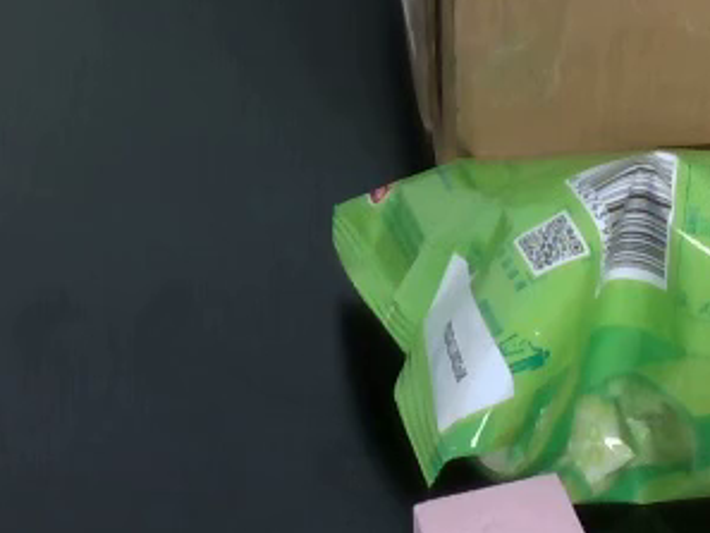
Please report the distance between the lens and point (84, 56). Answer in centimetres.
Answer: About 52.4 centimetres from the camera.
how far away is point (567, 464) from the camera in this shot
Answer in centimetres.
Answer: 35.2 centimetres, roughly.
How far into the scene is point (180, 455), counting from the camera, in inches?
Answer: Roughly 14.9 inches.
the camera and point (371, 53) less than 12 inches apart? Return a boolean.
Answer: false
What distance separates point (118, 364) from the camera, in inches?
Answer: It's about 15.9 inches away.
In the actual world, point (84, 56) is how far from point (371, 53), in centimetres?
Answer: Around 10.5 centimetres, point to point.
